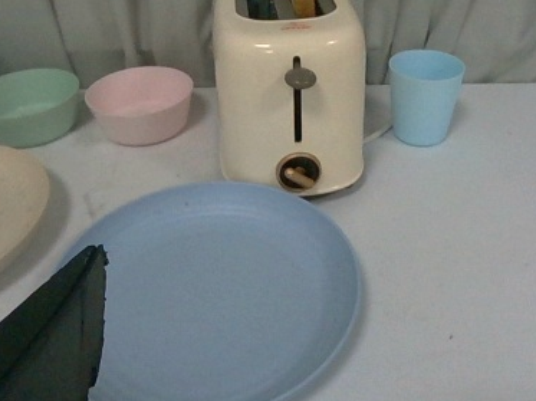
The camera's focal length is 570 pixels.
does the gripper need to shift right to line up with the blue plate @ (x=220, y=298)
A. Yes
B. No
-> B. No
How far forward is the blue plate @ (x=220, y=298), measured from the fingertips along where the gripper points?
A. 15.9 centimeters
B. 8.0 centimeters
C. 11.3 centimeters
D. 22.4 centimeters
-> D. 22.4 centimeters
